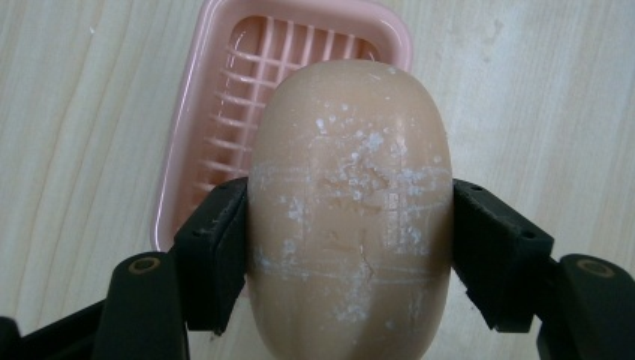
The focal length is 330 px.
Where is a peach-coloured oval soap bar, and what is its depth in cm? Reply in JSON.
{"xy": [349, 230], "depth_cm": 7.5}
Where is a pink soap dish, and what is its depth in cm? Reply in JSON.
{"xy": [261, 38], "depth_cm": 14.3}
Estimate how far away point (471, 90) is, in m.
0.156
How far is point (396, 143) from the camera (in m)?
0.077
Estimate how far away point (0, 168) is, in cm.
15.5
